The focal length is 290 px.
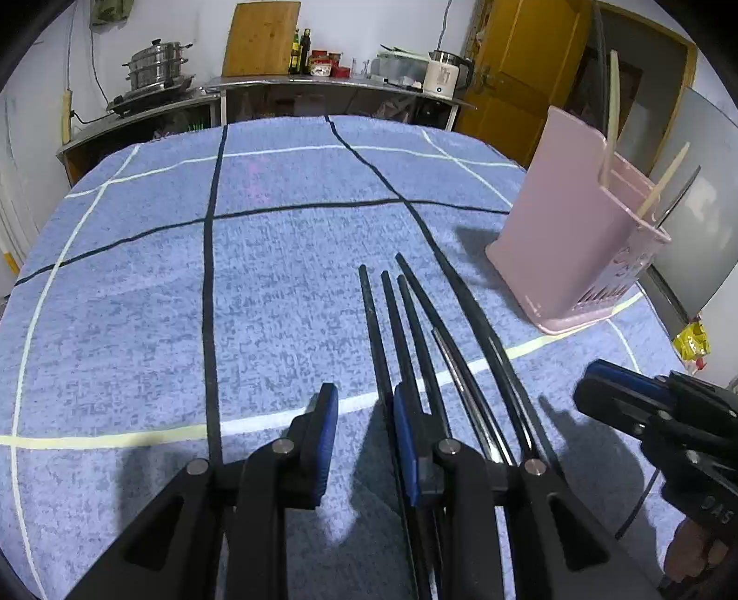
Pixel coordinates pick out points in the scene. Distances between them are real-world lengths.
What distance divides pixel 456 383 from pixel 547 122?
0.188 m

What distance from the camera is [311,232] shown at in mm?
202

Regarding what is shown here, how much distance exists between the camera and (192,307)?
14.3cm

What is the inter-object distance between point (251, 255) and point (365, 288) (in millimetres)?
79

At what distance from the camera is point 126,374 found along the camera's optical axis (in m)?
0.107

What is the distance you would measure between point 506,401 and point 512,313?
7.1 centimetres

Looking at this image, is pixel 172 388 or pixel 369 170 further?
pixel 369 170

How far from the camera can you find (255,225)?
0.647 feet

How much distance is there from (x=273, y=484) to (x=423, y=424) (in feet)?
0.170

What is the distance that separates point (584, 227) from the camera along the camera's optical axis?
137 mm

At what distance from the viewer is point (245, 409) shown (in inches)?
4.51

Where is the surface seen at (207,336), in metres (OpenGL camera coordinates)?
(-0.085, -0.018, -0.134)

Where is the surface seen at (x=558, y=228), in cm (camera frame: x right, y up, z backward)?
(12.8, 5.0, -15.8)

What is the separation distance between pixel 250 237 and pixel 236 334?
82 millimetres

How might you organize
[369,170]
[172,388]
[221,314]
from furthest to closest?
[369,170], [221,314], [172,388]

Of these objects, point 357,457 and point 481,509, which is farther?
point 357,457

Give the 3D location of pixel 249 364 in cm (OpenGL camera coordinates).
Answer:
(-5.8, -3.1, -12.9)

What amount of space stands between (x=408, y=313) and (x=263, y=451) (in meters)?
0.116

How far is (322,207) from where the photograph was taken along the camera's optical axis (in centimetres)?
22.4

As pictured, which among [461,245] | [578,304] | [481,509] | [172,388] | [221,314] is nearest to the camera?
[481,509]

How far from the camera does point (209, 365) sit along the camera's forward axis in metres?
0.124

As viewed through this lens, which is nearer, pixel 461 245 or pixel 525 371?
pixel 525 371

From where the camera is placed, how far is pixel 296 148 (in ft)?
1.033
